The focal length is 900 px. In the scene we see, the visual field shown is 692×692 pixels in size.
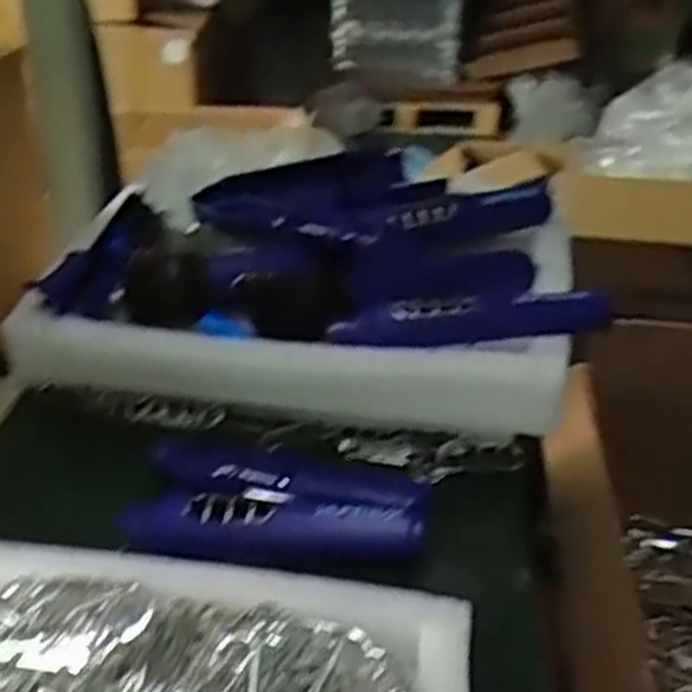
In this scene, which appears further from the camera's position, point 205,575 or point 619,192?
point 619,192

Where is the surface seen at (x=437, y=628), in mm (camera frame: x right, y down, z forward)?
(40, 124, 392)

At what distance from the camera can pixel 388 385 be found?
0.53 m

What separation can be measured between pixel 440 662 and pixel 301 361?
217mm

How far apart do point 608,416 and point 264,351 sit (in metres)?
0.55

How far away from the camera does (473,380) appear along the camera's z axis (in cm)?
53.5

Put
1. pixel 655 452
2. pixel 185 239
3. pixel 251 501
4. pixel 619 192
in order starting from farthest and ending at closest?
pixel 619 192 > pixel 655 452 > pixel 185 239 > pixel 251 501

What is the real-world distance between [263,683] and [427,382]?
21.9 cm

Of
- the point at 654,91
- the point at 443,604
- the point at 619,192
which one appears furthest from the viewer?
the point at 654,91

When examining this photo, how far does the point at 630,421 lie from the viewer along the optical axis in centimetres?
97.8

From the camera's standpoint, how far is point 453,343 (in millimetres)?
542

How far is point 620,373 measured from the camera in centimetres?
96.0

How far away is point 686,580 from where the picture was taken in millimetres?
1064

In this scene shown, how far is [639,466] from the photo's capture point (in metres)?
1.03

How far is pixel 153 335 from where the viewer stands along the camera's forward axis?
55.8 centimetres

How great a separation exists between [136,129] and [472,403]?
894mm

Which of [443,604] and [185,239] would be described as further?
[185,239]

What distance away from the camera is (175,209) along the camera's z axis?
0.72m

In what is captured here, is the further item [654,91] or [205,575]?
[654,91]

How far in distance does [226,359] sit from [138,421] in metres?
0.11

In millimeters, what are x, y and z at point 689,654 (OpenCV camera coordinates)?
(374, 338, 992)

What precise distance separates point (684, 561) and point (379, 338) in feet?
2.35

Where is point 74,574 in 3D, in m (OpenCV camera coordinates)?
(-0.130, 0.109, 0.416)
